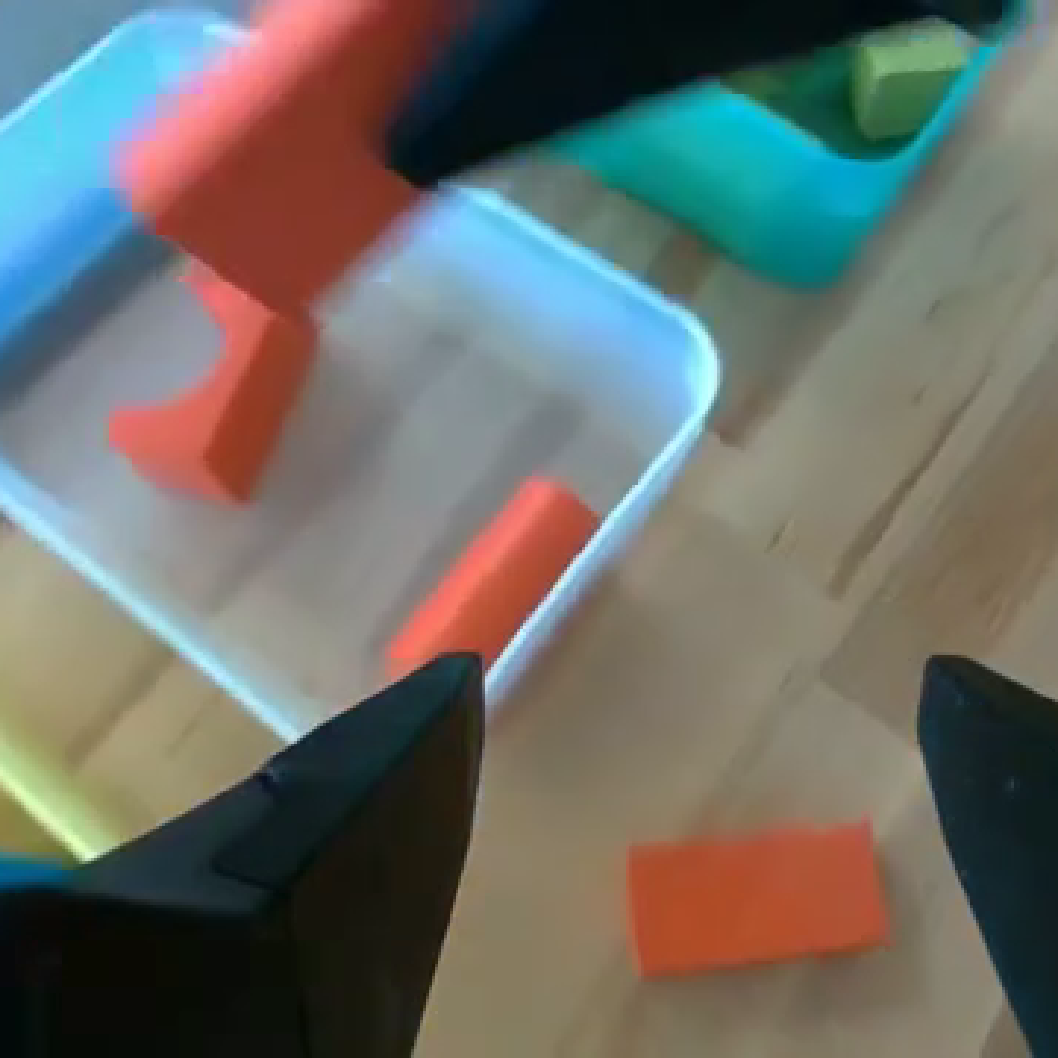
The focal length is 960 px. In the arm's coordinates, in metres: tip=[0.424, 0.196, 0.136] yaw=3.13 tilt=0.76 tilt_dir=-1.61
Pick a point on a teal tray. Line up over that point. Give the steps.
Teal tray: at (759, 189)
Where the gripper would land: (657, 838)
Error right in the image ≈ 0.028 m
Error up in the image ≈ 0.170 m
Image right, in the arm's axes = (cos(yaw), sin(yaw)) = (cos(3.13), sin(3.13)) = (-1.000, 0.012)
Image up, in the arm's axes = (-sin(yaw), cos(yaw)) = (-0.012, -1.000)
Move = error right × image right + error up × image up = 0.028 × (-1.000, 0.012) + 0.170 × (-0.012, -1.000) = (-0.030, -0.170) m
Target = tip + move = (0.424, 0.196) + (-0.030, -0.170) = (0.394, 0.026) m
Length of the move = √((-0.030)² + (-0.170)²) = 0.173 m
Lined up before moving (within 0.02 m)? 0.173 ≥ 0.02, so no
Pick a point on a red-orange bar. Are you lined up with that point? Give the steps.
Red-orange bar: at (486, 583)
Where the gripper would land: (657, 838)
Error right in the image ≈ -0.044 m
Error up in the image ≈ 0.056 m
Image right, in the arm's axes = (cos(yaw), sin(yaw)) = (cos(3.13), sin(3.13)) = (-1.000, 0.012)
Image up, in the arm's axes = (-sin(yaw), cos(yaw)) = (-0.012, -1.000)
Move = error right × image right + error up × image up = -0.044 × (-1.000, 0.012) + 0.056 × (-0.012, -1.000) = (0.043, -0.057) m
Target = tip + move = (0.424, 0.196) + (0.043, -0.057) = (0.467, 0.139) m
Length of the move = √(0.043² + (-0.057)²) = 0.071 m
Lined up (within 0.02 m)? 0.071 ≥ 0.02, so no
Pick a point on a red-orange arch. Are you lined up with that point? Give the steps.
Red-orange arch: at (218, 415)
Where the gripper would land: (657, 838)
Error right in the image ≈ -0.114 m
Error up in the image ≈ 0.099 m
Image right, in the arm's axes = (cos(yaw), sin(yaw)) = (cos(3.13), sin(3.13)) = (-1.000, 0.012)
Image up, in the arm's axes = (-sin(yaw), cos(yaw)) = (-0.012, -1.000)
Move = error right × image right + error up × image up = -0.114 × (-1.000, 0.012) + 0.099 × (-0.012, -1.000) = (0.113, -0.100) m
Target = tip + move = (0.424, 0.196) + (0.113, -0.100) = (0.537, 0.096) m
Length of the move = √(0.113² + (-0.100)²) = 0.151 m
Lined up (within 0.02 m)? 0.151 ≥ 0.02, so no
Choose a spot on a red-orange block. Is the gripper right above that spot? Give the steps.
Red-orange block: at (759, 894)
Where the gripper would land: (657, 838)
Error right in the image ≈ 0.023 m
Error up in the image ≈ -0.015 m
Image right, in the arm's axes = (cos(yaw), sin(yaw)) = (cos(3.13), sin(3.13)) = (-1.000, 0.012)
Image up, in the arm's axes = (-sin(yaw), cos(yaw)) = (-0.012, -1.000)
Move = error right × image right + error up × image up = 0.023 × (-1.000, 0.012) + (-0.015) × (-0.012, -1.000) = (-0.023, 0.015) m
Target = tip + move = (0.424, 0.196) + (-0.023, 0.015) = (0.401, 0.211) m
Length of the move = √((-0.023)² + 0.015²) = 0.027 m
Lined up (within 0.02 m)? 0.027 ≥ 0.02, so no
